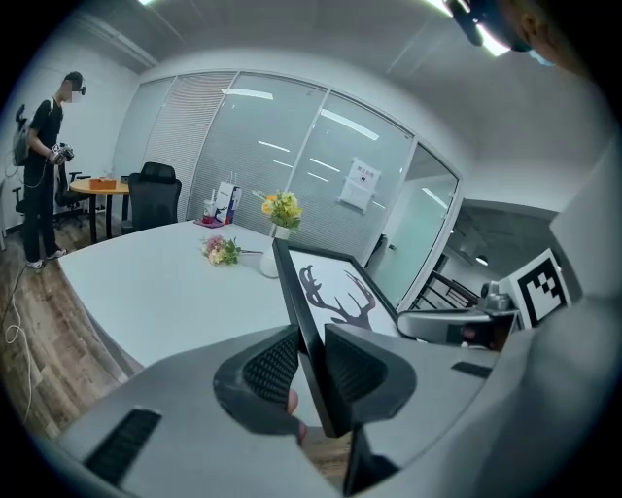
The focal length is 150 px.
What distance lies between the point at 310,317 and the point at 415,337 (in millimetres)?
118

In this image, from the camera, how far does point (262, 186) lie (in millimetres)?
1382

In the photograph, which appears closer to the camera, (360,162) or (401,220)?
(360,162)

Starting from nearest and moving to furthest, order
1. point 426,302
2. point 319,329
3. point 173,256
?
1. point 319,329
2. point 173,256
3. point 426,302

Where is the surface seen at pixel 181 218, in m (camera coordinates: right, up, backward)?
(-1.587, 0.392, -1.451)

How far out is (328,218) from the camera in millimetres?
1489

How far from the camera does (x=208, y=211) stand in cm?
76.8

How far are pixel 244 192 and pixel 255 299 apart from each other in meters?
1.339

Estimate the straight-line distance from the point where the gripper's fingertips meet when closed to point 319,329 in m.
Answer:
0.015

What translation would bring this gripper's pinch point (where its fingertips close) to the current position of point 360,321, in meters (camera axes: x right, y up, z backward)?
(0.043, -0.019, -0.026)

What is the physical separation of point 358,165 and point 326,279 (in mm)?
1557

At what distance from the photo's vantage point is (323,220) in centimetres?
149.3

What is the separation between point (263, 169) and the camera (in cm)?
133.9

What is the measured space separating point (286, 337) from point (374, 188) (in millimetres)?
1646

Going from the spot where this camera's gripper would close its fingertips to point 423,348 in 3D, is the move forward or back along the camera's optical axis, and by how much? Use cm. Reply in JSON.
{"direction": "back", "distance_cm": 5.3}

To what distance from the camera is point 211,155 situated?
4.182ft

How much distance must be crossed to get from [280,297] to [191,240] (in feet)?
1.598

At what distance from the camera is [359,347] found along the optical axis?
7.0 cm

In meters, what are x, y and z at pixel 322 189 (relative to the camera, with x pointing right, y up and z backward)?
(0.127, 0.612, -1.404)

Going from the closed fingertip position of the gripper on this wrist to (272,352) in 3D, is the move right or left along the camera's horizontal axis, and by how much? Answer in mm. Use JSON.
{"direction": "left", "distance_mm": 30}

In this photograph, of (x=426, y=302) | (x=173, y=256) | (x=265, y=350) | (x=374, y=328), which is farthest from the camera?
(x=426, y=302)

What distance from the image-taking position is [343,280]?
16.6 cm

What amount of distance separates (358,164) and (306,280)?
5.164ft

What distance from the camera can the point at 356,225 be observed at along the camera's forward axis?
1.513 metres

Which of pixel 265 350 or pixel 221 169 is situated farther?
pixel 221 169

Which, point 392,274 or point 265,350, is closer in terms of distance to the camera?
point 265,350

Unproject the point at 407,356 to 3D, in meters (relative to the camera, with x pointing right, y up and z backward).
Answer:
(0.047, -0.052, -0.054)
